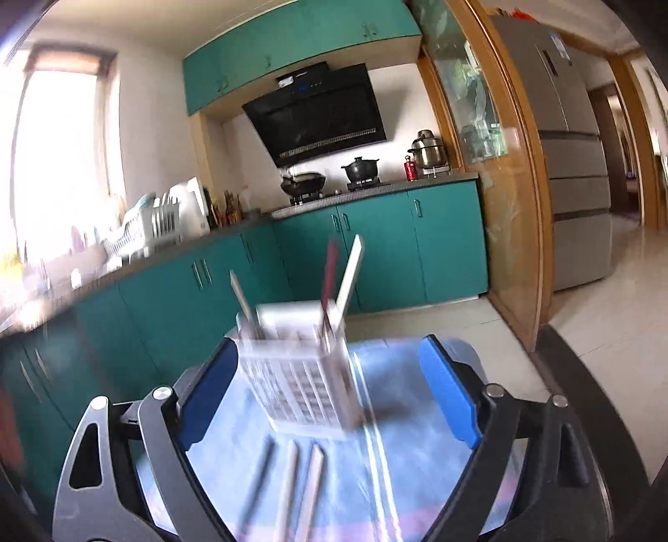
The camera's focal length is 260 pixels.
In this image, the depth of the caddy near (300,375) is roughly 0.272 meters.
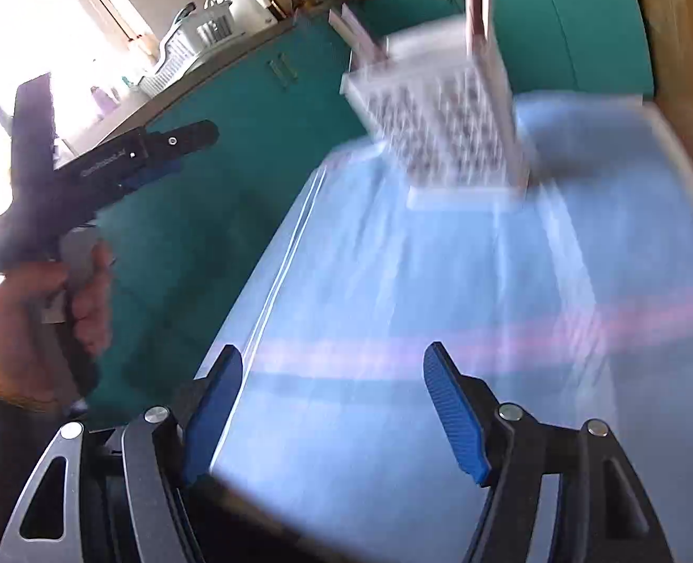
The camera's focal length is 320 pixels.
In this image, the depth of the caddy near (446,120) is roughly 0.248 meters.
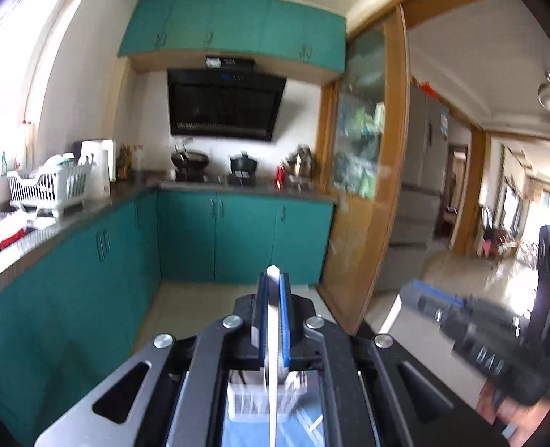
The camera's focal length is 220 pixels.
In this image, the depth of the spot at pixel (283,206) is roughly 1.535 meters.
